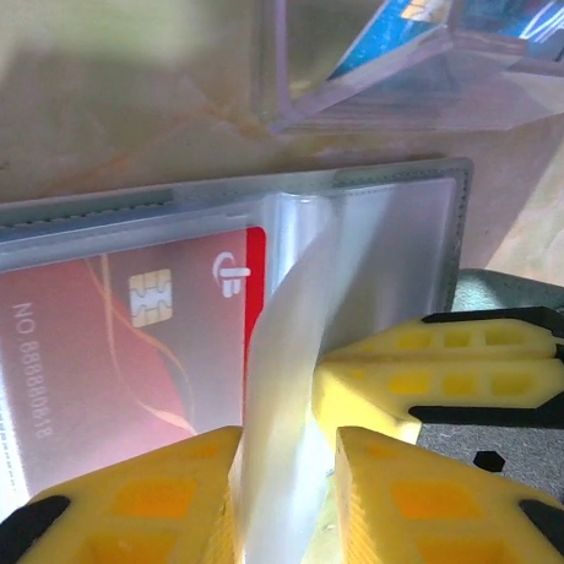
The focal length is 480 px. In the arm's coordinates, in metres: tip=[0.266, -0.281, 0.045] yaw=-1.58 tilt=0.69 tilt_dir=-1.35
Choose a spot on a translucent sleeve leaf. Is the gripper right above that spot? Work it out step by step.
Translucent sleeve leaf: at (291, 331)
Where the gripper would land: (228, 368)
Gap right in the image ≈ 0.019 m
Gap up in the image ≈ 0.003 m
Image right, in the arm's axes = (cos(yaw), sin(yaw)) = (cos(-1.58), sin(-1.58)) = (-0.009, -1.000)
Image up, in the arm's axes = (-sin(yaw), cos(yaw)) = (1.000, -0.009)
Move = gap right × image right + gap up × image up = 0.019 × (-0.009, -1.000) + 0.003 × (1.000, -0.009) = (0.003, -0.019) m
New position = tip + move = (0.266, -0.281) + (0.003, -0.019) = (0.269, -0.300) m
Distance to move = √(0.003² + (-0.019)²) = 0.019 m
Lined up (within 0.02 m)? 0.019 < 0.02, so yes
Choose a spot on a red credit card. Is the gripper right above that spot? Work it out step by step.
Red credit card: at (114, 331)
Where the gripper would land: (228, 368)
Gap right in the image ≈ -0.025 m
Gap up in the image ≈ 0.017 m
Image right, in the arm's axes = (cos(yaw), sin(yaw)) = (cos(-1.58), sin(-1.58)) = (-0.009, -1.000)
Image up, in the arm's axes = (-sin(yaw), cos(yaw)) = (1.000, -0.009)
Move = gap right × image right + gap up × image up = -0.025 × (-0.009, -1.000) + 0.017 × (1.000, -0.009) = (0.017, 0.025) m
New position = tip + move = (0.266, -0.281) + (0.017, 0.025) = (0.283, -0.256) m
Distance to move = √(0.017² + 0.025²) = 0.030 m
Lined up (within 0.02 m)? 0.030 ≥ 0.02, so no
